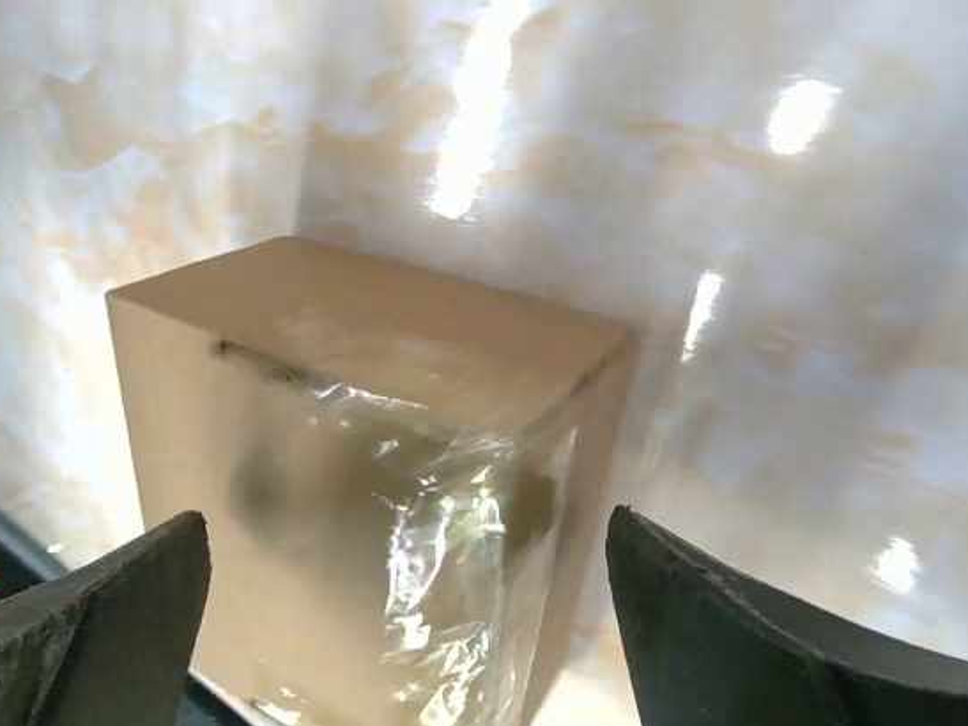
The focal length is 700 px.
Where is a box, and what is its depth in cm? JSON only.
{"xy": [386, 432], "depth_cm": 12.0}
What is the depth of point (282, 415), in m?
0.132
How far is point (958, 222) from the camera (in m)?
0.116
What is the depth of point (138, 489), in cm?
17.2
